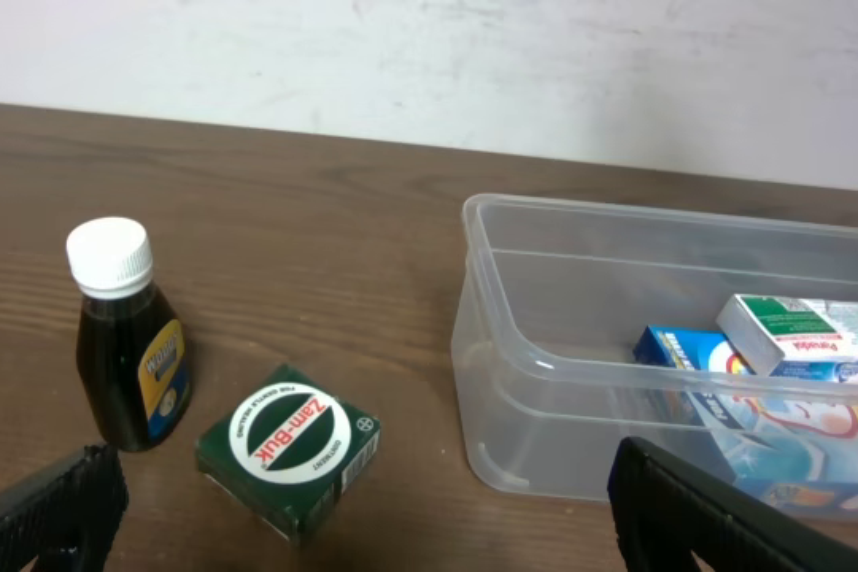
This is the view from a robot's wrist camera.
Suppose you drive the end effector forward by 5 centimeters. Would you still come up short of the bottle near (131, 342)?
yes

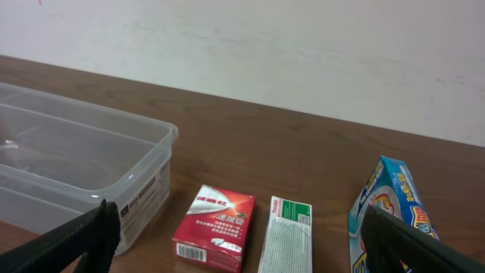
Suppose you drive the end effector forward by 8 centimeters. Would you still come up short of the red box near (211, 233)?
yes

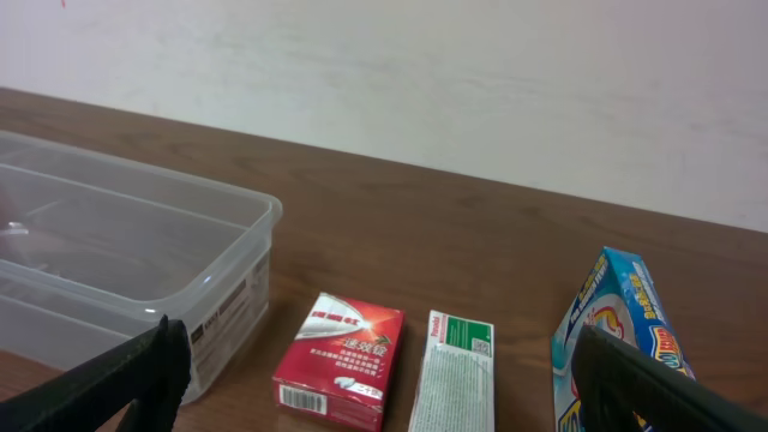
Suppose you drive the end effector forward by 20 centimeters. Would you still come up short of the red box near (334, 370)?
no

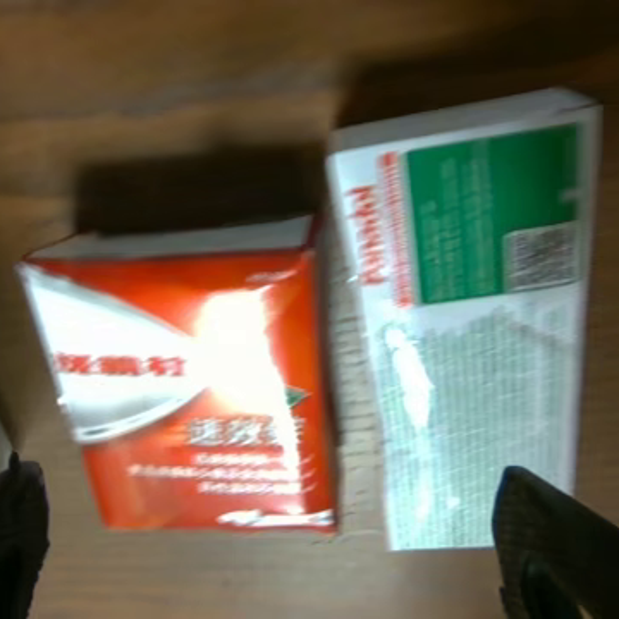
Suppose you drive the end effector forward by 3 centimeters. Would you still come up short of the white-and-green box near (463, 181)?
yes

